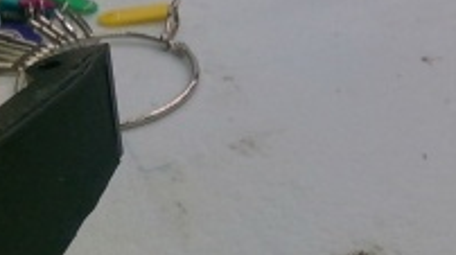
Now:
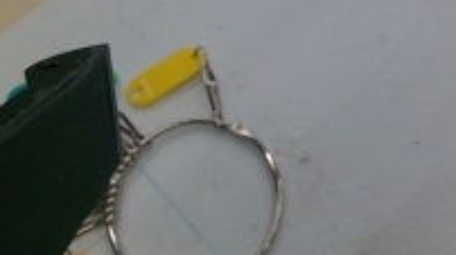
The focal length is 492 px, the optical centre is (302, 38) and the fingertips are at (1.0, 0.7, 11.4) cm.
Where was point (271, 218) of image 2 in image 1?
[172, 99]
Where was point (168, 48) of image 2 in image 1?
[150, 4]
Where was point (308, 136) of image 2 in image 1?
[239, 67]
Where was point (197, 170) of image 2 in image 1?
[127, 64]
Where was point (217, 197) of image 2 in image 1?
[134, 81]
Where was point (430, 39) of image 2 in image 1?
[379, 42]
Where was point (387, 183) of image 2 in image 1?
[296, 106]
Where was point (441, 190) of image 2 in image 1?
[347, 120]
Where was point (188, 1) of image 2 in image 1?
out of view
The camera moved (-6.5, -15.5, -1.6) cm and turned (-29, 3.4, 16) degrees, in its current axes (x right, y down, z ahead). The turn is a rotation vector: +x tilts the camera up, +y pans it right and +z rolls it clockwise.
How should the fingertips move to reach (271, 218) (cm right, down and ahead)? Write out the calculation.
Match in image 1: (172, 99)
Lens distortion: small
Corrected for the turn = (172, 99) rotated by (29, -3.4, -16) degrees = (120, -116)
Parallax in y = -116 - 218 = -334 px
Pixels from centre = -116 - 38 = -154 px
Depth = (focal length * move down - pixels from centre * move ahead) / parallax = (492 * (-15.5) - (-154) * (-1.6)) / (-334) = (-7626 - 246.4) / (-334) = -7872.4 / (-334) = 23.6 cm
Right of the camera = (x - centre x) * depth / focal length = (271 - 302) * 23.6 / 492 = -1.5 cm
Down from the camera = (y - centre y) * depth / focal length = (218 - 38) * 23.6 / 492 = 8.6 cm
Offset = (right, down, depth) - fingertips = (-1.5, 8.6, 23.6) - (1.0, 0.7, 11.4) = (-2.5, 7.9, 12.2) cm
Between the fingers? no
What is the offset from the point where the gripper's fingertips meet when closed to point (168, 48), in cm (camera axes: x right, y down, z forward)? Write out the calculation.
Match in image 1: (150, 4)
Lens distortion: small
Corrected for the turn = (150, 4) rotated by (29, -3.4, -16) degrees = (46, -220)
Parallax in y = -220 - 48 = -268 px
Pixels from centre = -220 - 38 = -258 px
Depth = (focal length * move down - pixels from centre * move ahead) / parallax = (492 * (-15.5) - (-258) * (-1.6)) / (-268) = (-7626 - 412.8) / (-268) = -8038.8 / (-268) = 30.0 cm
Right of the camera = (x - centre x) * depth / focal length = (168 - 302) * 30.0 / 492 = -8.2 cm
Down from the camera = (y - centre y) * depth / focal length = (48 - 38) * 30.0 / 492 = 0.6 cm
Offset = (right, down, depth) - fingertips = (-8.2, 0.6, 30.0) - (1.0, 0.7, 11.4) = (-9.2, -0.1, 18.6) cm
Between the fingers? no
